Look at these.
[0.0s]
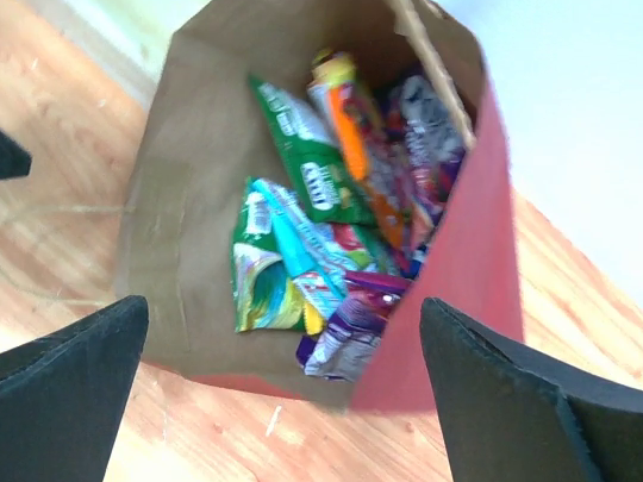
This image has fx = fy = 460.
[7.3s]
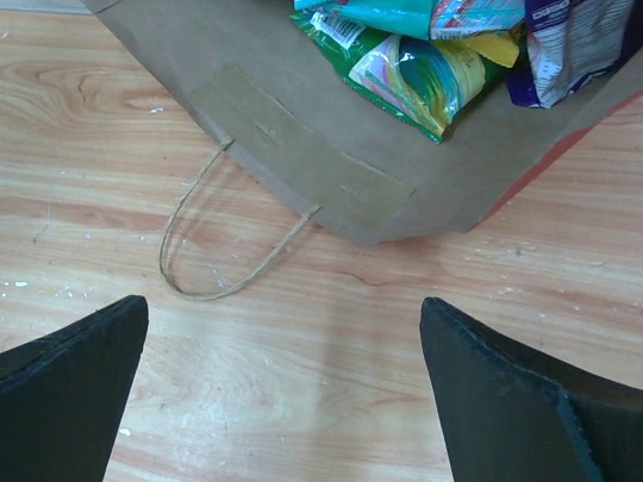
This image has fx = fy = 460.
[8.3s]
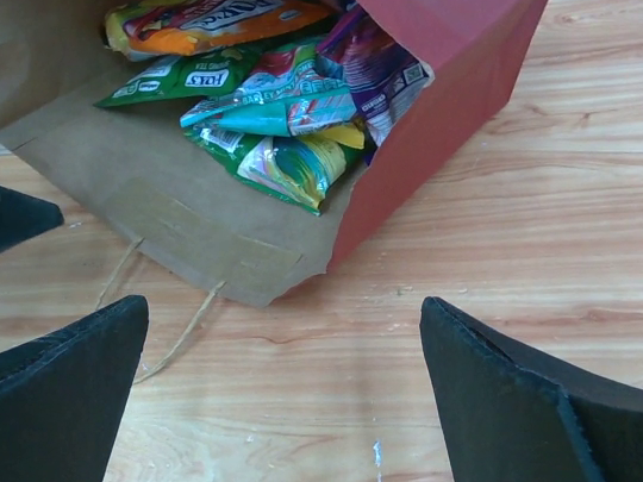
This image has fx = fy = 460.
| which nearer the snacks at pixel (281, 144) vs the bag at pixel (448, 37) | bag |
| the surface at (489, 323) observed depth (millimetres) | 305 |
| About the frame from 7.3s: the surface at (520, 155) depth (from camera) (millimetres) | 284 |
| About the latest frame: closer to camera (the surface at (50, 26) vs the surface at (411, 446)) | surface at (411, 446) |
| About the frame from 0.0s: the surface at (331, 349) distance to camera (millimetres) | 365 |
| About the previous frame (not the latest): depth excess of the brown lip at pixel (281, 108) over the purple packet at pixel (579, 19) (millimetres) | 54 |
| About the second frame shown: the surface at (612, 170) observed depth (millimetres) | 286 |
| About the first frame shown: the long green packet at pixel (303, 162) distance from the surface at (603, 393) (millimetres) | 305 |
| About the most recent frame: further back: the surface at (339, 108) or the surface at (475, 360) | surface at (339, 108) |
